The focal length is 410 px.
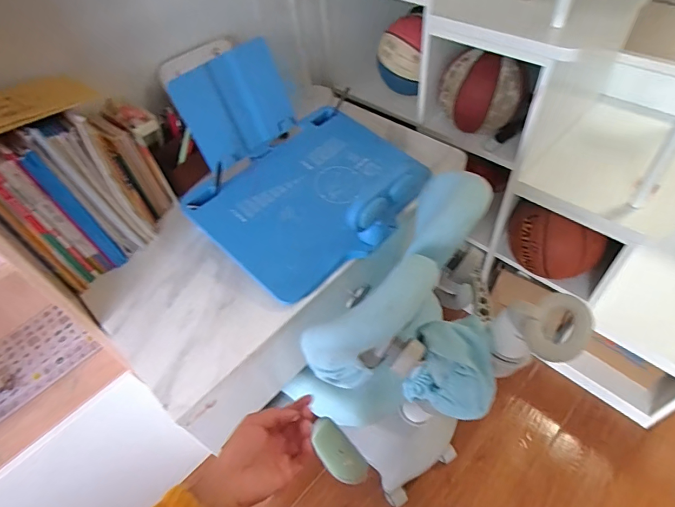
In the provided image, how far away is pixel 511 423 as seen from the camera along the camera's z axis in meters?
1.275

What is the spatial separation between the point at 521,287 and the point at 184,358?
0.904 metres

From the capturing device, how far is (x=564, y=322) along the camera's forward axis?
59.5 centimetres

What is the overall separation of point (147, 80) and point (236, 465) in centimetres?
90.5

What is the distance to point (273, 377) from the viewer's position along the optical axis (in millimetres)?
988

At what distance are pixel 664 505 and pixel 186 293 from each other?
133.2 centimetres

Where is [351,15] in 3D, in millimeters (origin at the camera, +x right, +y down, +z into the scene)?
(38, -650, 1127)

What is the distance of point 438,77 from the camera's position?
1.013 meters

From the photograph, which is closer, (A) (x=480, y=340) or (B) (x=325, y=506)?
(A) (x=480, y=340)

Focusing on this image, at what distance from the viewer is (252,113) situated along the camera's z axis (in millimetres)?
886

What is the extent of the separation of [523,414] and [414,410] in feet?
1.286

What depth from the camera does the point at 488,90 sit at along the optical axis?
97.2 centimetres

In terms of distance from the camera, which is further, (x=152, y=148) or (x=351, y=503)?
(x=351, y=503)

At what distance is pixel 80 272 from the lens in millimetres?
840

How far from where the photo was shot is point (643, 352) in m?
1.096

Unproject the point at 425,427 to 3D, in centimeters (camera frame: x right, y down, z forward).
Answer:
(24.6, 48.6, 115.3)

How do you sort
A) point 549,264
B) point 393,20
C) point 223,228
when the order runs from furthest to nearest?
point 393,20
point 549,264
point 223,228

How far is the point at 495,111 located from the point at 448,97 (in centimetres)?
12.4

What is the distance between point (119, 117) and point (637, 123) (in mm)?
1227

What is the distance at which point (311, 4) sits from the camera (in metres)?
1.062

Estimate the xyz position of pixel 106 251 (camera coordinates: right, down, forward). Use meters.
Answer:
(-0.476, -0.004, 0.848)

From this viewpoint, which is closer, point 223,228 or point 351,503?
point 223,228

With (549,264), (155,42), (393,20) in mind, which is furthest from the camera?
(393,20)
